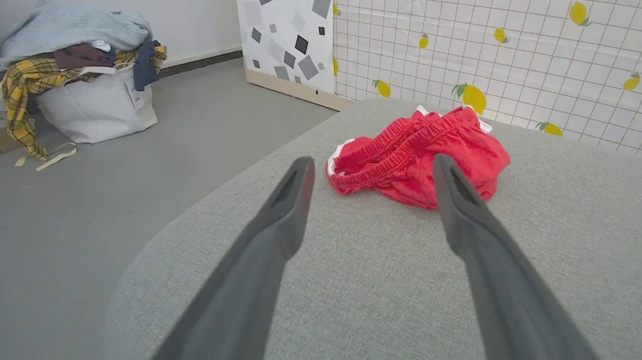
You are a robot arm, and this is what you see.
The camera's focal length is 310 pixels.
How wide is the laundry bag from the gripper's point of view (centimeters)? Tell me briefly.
21.4 cm or so.
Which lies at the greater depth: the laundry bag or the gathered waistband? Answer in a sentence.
My answer is the laundry bag.
